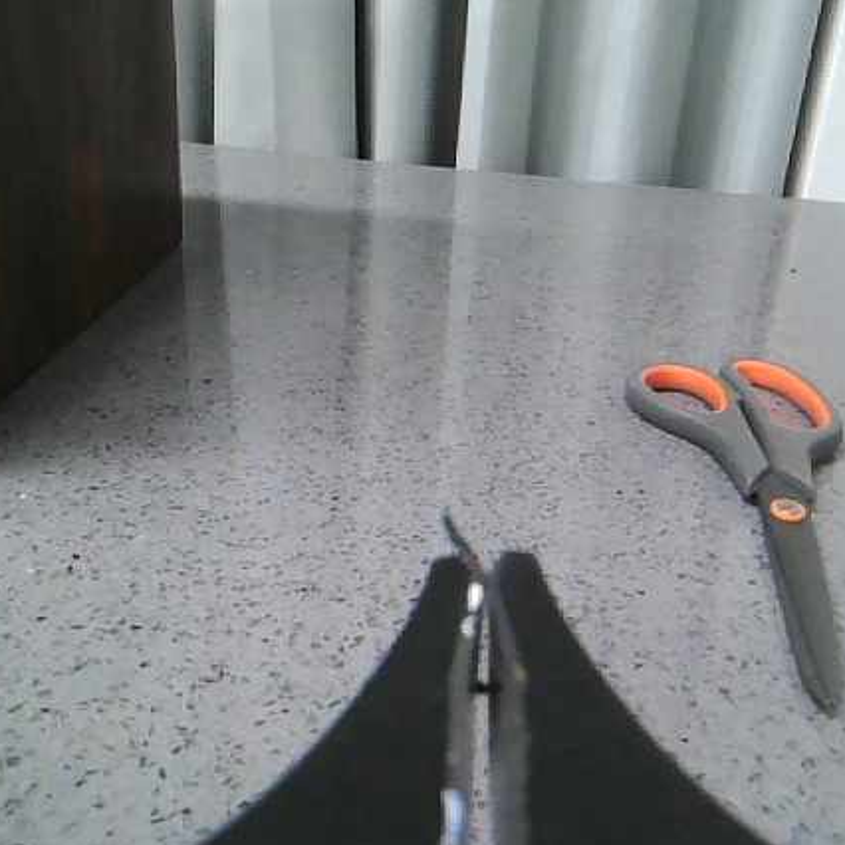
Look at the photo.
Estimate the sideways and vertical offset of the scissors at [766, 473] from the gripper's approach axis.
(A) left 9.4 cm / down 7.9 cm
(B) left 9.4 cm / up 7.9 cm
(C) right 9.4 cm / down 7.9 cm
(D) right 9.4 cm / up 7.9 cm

C

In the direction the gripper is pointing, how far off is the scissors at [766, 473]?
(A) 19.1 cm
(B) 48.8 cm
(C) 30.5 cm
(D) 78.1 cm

A

